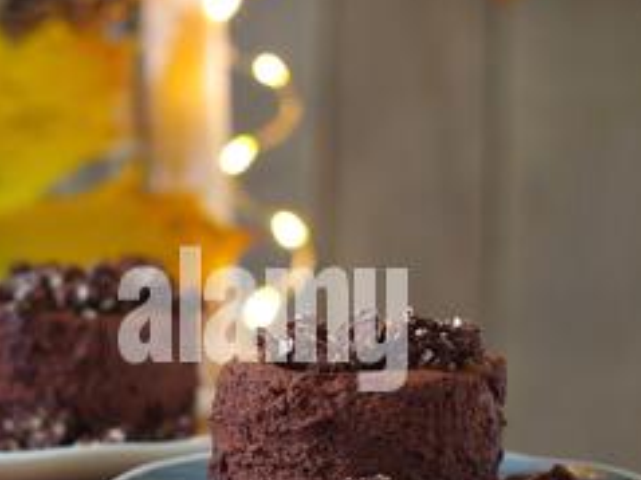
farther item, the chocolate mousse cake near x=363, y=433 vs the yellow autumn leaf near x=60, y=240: the yellow autumn leaf
